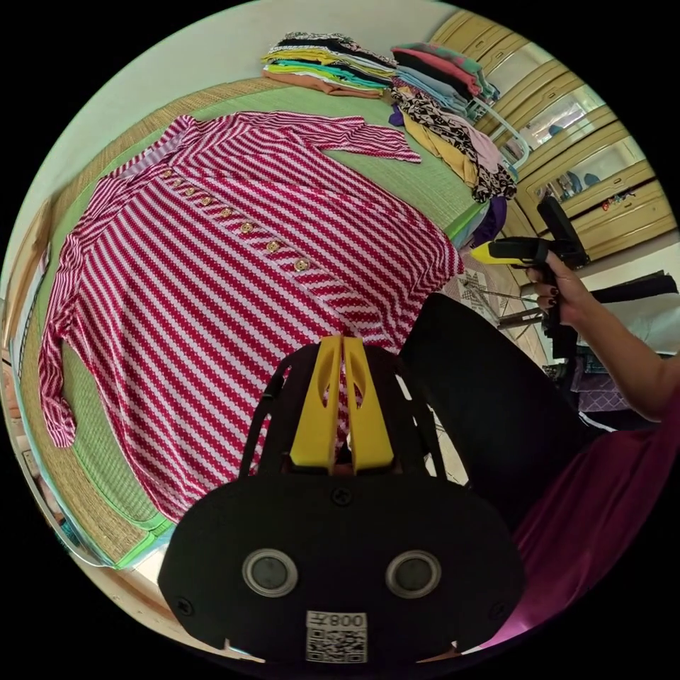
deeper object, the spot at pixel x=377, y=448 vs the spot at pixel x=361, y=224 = spot at pixel x=361, y=224
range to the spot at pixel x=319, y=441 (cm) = 6.7
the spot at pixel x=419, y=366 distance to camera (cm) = 22.6
